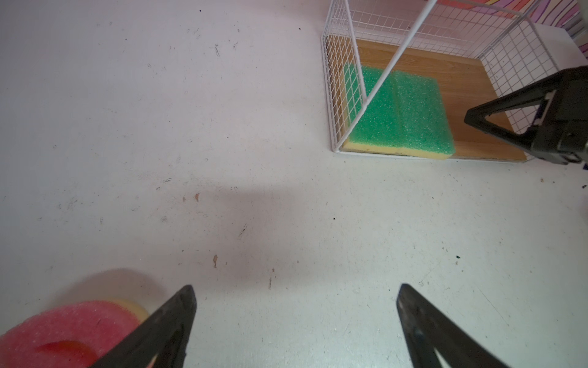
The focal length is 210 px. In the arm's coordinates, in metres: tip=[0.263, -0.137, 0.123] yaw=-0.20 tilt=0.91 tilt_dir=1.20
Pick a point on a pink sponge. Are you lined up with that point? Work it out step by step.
Pink sponge: pixel (64, 338)
Going straight down, the gripper lands at: (270, 288)
Gap right in the picture ~ -0.135 m
Gap up in the picture ~ -0.024 m
Picture right, in the arm's axes = (cos(yaw), sin(yaw)) = (cos(-0.20), sin(-0.20)) = (0.980, -0.199)
Picture up, in the arm's axes = (-sin(yaw), cos(yaw)) = (0.199, 0.980)
Move = gap right * picture right + gap up * picture up = -0.135 * (0.980, -0.199) + (-0.024) * (0.199, 0.980) = (-0.137, 0.003) m
Target = tip + move = (0.263, -0.137) + (-0.137, 0.003) = (0.126, -0.134) m
Distance to move = sqrt((-0.137)**2 + 0.003**2) = 0.137 m
Lined up (within 0.02 m)? 0.137 >= 0.02, so no
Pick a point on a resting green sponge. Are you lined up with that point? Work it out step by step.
Resting green sponge: pixel (403, 125)
Going straight down, the gripper lands at: (270, 288)
Gap right in the picture ~ 0.155 m
Gap up in the picture ~ 0.170 m
Picture right, in the arm's axes = (cos(yaw), sin(yaw)) = (cos(-0.20), sin(-0.20)) = (0.980, -0.199)
Picture up, in the arm's axes = (-sin(yaw), cos(yaw)) = (0.199, 0.980)
Move = gap right * picture right + gap up * picture up = 0.155 * (0.980, -0.199) + 0.170 * (0.199, 0.980) = (0.186, 0.136) m
Target = tip + move = (0.263, -0.137) + (0.186, 0.136) = (0.449, -0.001) m
Distance to move = sqrt(0.186**2 + 0.136**2) = 0.230 m
Lined up (within 0.02 m)? 0.230 >= 0.02, so no
